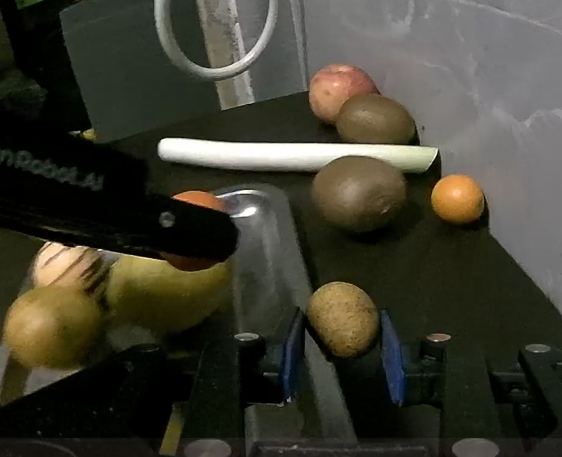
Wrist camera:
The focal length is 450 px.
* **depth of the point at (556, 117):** 7.3 in
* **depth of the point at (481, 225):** 11.1 in
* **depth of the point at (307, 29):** 24.7 in
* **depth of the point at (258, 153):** 14.6 in
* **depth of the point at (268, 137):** 17.0 in
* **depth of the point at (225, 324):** 10.1 in
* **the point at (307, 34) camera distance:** 25.1 in
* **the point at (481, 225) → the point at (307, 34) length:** 18.4 in
